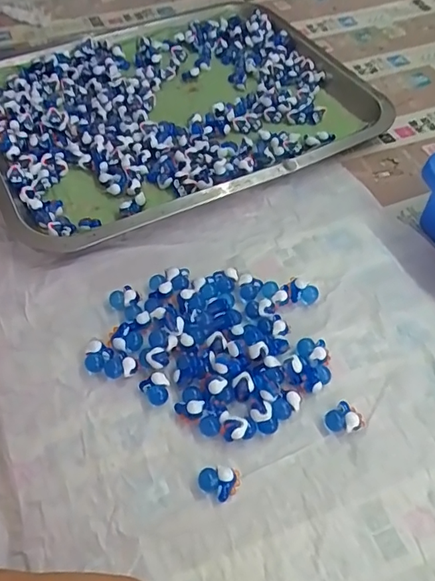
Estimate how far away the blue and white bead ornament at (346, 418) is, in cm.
29.3
